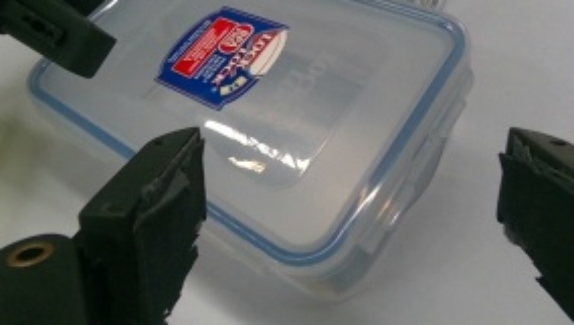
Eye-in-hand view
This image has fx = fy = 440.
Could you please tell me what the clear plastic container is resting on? A plain whitish surface
distance from the spot at pixel (231, 271) to the container at (271, 101)? around 9.3 centimeters
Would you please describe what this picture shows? A clear plastic food container with a blue-edged lid and a blue and red label sits on a whitish surface, with black gripper fingers in the foreground.
How much distance lies between the spot at pixel (168, 293) and the spot at pixel (27, 138), point to point? around 28.2 centimeters
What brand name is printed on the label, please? Lock & Lock
